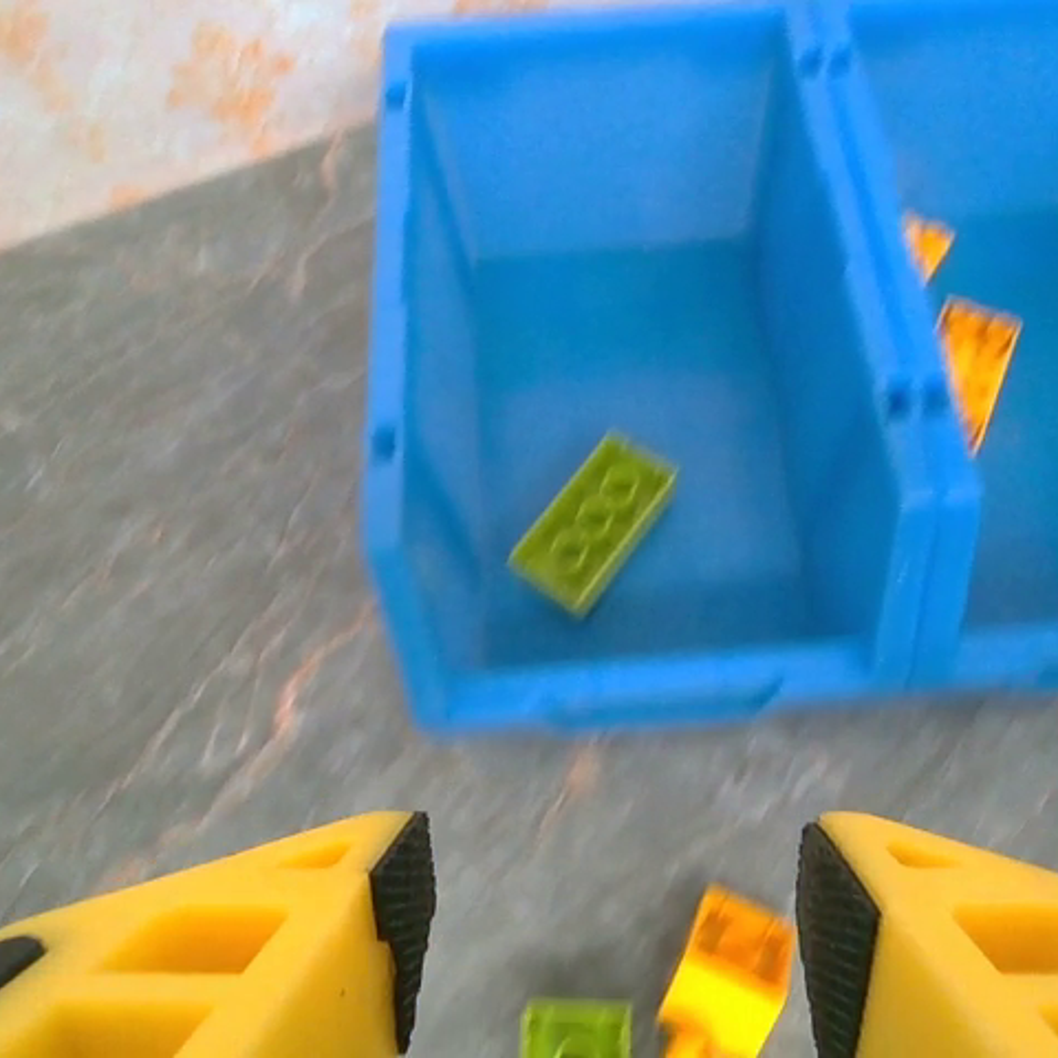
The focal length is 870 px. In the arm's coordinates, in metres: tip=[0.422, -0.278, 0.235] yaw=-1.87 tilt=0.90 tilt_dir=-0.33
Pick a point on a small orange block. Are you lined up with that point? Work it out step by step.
Small orange block: pixel (726, 997)
Where the gripper would land if it went straight down: (609, 913)
Gap right in the image ~ 0.035 m
Gap up in the image ~ -0.024 m
Image right, in the arm's axes = (cos(yaw), sin(yaw)) = (cos(-1.87), sin(-1.87)) = (-0.295, -0.956)
Image up, in the arm's axes = (-sin(yaw), cos(yaw)) = (0.956, -0.295)
Move = gap right * image right + gap up * image up = 0.035 * (-0.295, -0.956) + (-0.024) * (0.956, -0.295) = (-0.033, -0.026) m
New position = tip + move = (0.422, -0.278) + (-0.033, -0.026) = (0.389, -0.304) m
Distance to move = sqrt((-0.033)**2 + (-0.026)**2) = 0.042 m
Lined up (within 0.02 m)? 0.042 >= 0.02, so no
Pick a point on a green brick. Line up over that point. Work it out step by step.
Green brick: pixel (583, 538)
Where the gripper would land if it went straight down: (609, 913)
Gap right in the image ~ -0.009 m
Gap up in the image ~ 0.126 m
Image right, in the arm's axes = (cos(yaw), sin(yaw)) = (cos(-1.87), sin(-1.87)) = (-0.295, -0.956)
Image up, in the arm's axes = (-sin(yaw), cos(yaw)) = (0.956, -0.295)
Move = gap right * image right + gap up * image up = -0.009 * (-0.295, -0.956) + 0.126 * (0.956, -0.295) = (0.123, -0.029) m
New position = tip + move = (0.422, -0.278) + (0.123, -0.029) = (0.545, -0.307) m
Distance to move = sqrt(0.123**2 + (-0.029)**2) = 0.126 m
Lined up before the move (within 0.02 m)? 0.126 >= 0.02, so no
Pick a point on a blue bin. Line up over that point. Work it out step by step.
Blue bin: pixel (622, 243)
Where the gripper would land if it went straight down: (609, 913)
Gap right in the image ~ 0.009 m
Gap up in the image ~ 0.280 m
Image right, in the arm's axes = (cos(yaw), sin(yaw)) = (cos(-1.87), sin(-1.87)) = (-0.295, -0.956)
Image up, in the arm's axes = (-sin(yaw), cos(yaw)) = (0.956, -0.295)
Move = gap right * image right + gap up * image up = 0.009 * (-0.295, -0.956) + 0.280 * (0.956, -0.295) = (0.265, -0.091) m
New position = tip + move = (0.422, -0.278) + (0.265, -0.091) = (0.687, -0.369) m
Distance to move = sqrt(0.265**2 + (-0.091)**2) = 0.280 m
Lined up before the move (within 0.02 m)? 0.280 >= 0.02, so no
